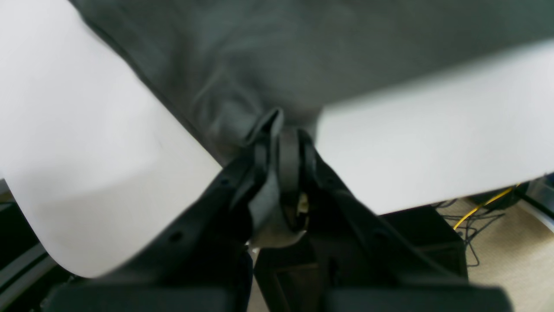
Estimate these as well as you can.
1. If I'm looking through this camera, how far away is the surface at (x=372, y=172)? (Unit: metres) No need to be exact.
around 0.17 m
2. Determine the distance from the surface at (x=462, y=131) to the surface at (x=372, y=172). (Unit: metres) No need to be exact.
around 0.06 m
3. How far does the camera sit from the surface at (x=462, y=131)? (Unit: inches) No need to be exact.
around 6 in
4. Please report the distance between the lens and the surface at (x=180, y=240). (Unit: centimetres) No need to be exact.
around 6 cm
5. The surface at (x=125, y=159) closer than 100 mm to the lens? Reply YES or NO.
NO
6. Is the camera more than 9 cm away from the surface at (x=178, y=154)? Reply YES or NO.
YES
